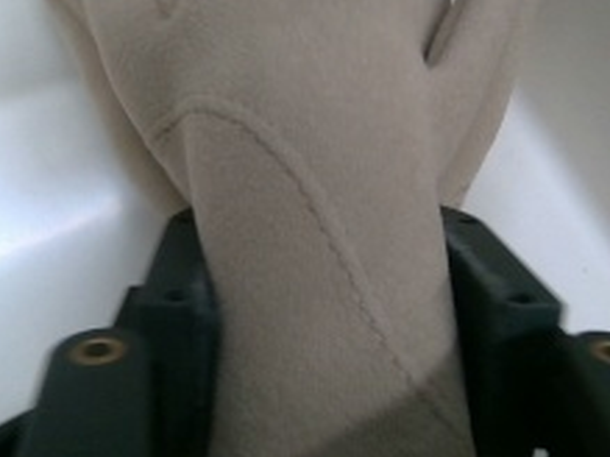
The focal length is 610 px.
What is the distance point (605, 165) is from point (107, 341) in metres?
0.144

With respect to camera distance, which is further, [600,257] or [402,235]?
[600,257]

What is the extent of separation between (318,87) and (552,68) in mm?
108

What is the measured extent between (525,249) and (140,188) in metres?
0.100

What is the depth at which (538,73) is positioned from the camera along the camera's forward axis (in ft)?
0.563

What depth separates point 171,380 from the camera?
77 mm

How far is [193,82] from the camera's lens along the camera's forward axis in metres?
0.089

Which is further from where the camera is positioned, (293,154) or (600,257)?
(600,257)

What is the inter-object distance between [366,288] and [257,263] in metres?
0.015

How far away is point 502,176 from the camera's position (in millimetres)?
168

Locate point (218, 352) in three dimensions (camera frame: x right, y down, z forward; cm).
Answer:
(-1.2, 1.7, 8.1)

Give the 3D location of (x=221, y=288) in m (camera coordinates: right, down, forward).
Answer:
(-0.012, 0.008, 0.083)

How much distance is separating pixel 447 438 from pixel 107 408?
4.2 centimetres

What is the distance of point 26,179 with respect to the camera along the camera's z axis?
145 millimetres

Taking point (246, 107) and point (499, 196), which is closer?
point (246, 107)

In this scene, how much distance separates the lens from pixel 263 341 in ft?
0.263

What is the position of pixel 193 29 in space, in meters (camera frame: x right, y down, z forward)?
(-0.017, -0.030, 0.090)

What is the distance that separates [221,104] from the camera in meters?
0.086

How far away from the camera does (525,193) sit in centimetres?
16.8

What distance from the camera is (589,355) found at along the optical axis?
74 mm

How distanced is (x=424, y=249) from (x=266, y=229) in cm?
2.2
